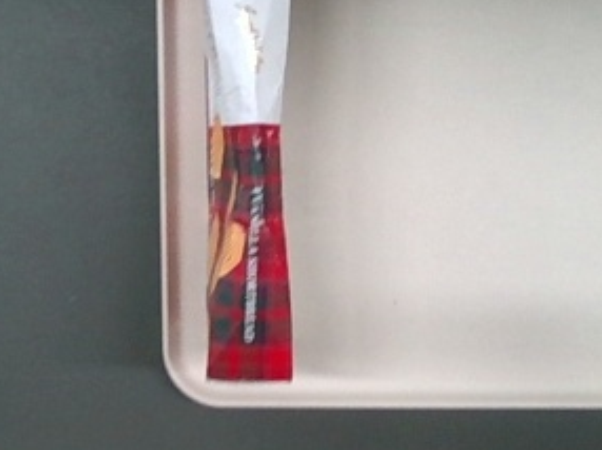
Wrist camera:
(1) Report the depth value at the tray at (x=544, y=152). (in inches) Answer in a sentence.
Solution: Its depth is about 18.6 inches.
(2) Report the depth value at the surface at (x=594, y=398). (in inches) Answer in a sentence.
Solution: Its depth is about 19.2 inches.
(3) Report the depth value at the surface at (x=158, y=432). (in inches) Answer in a sentence.
Solution: Its depth is about 18.9 inches.
(4) Report the depth value at the red cookie box at (x=247, y=171). (in inches) Answer in a sentence.
Solution: Its depth is about 14.2 inches.
(5) Report the depth value at the surface at (x=234, y=232). (in inches) Answer in a sentence.
Solution: Its depth is about 14.4 inches.
(6) Report the depth value at the surface at (x=302, y=169). (in inches) Answer in a sentence.
Solution: Its depth is about 18.3 inches.
(7) Quick sanity check: the surface at (x=440, y=396) more than 13 inches out from the camera? Write 1 for yes and 0 for no.
Solution: 1
